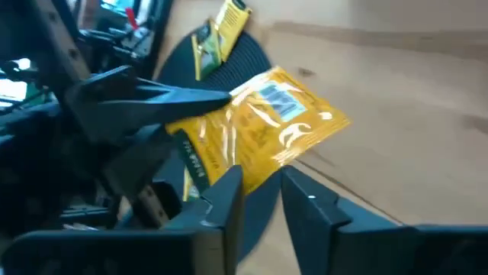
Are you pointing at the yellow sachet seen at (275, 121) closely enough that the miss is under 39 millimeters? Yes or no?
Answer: Yes.
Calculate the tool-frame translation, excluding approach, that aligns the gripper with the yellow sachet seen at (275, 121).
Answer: Right: 6 millimeters, then up: 21 millimeters.
